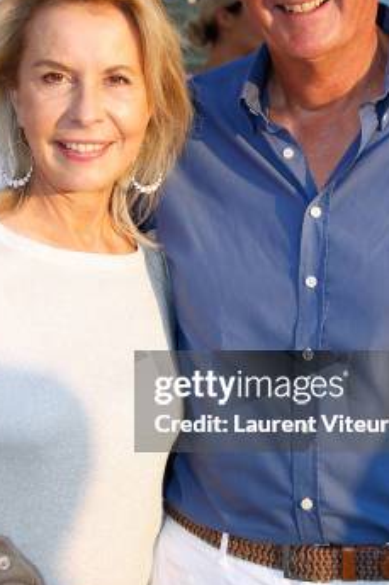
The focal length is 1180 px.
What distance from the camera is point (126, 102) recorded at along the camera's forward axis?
6.04 ft

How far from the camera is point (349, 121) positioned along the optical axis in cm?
190

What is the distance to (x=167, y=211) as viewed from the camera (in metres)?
1.95

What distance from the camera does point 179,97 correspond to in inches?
77.2

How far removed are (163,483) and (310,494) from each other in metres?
0.28

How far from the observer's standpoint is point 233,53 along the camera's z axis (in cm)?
422

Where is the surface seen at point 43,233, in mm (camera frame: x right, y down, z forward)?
(-236, -92, 1850)

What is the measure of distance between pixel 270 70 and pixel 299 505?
29.0 inches

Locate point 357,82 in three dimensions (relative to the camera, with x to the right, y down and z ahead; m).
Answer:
(0.27, -0.34, 1.92)

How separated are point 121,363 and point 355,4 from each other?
67cm

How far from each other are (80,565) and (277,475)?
321 mm

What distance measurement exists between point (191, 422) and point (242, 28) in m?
2.56

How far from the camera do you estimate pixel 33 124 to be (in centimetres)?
182

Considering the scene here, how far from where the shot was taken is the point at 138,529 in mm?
1855

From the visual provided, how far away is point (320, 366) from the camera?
1.79 meters

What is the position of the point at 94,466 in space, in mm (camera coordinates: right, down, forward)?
(-147, 255, 1760)

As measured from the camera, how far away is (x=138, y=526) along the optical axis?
186 centimetres

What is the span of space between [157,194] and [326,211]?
0.32 meters
